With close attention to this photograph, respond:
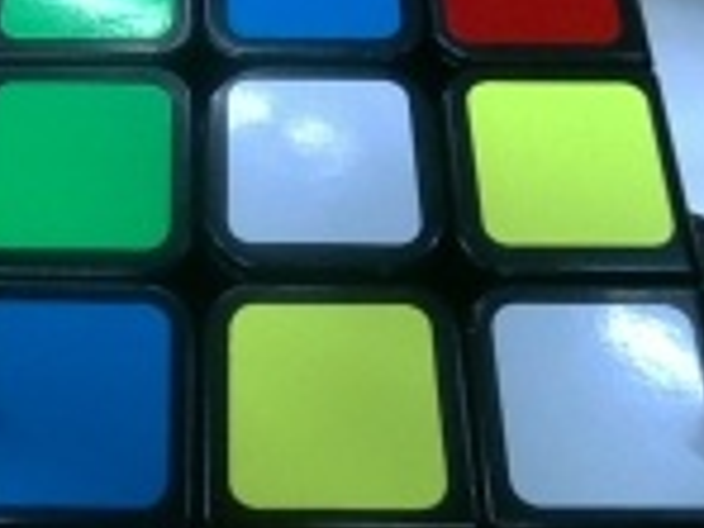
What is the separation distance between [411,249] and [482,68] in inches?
0.71

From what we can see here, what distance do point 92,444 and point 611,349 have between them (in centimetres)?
3.9

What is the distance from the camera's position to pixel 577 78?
90 mm

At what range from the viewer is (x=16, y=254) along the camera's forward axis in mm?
78

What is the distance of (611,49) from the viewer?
0.091 m

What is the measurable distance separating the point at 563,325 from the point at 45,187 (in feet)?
0.135

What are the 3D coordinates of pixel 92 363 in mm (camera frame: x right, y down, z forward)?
(-19, 7, 75)

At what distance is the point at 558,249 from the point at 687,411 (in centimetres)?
1.5

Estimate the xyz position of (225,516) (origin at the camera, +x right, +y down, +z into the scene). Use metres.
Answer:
(-0.009, 0.018, 0.072)

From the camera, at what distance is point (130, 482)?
0.238ft

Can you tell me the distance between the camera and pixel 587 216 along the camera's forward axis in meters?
0.085

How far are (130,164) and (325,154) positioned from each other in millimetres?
16

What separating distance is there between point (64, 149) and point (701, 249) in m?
0.053

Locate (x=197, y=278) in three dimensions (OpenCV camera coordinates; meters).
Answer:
(-0.012, 0.001, 0.080)

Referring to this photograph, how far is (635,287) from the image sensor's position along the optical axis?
0.083 metres

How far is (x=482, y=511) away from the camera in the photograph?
7.5 centimetres

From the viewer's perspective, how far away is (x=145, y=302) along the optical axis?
7.8 cm

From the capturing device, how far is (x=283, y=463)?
7.4 cm
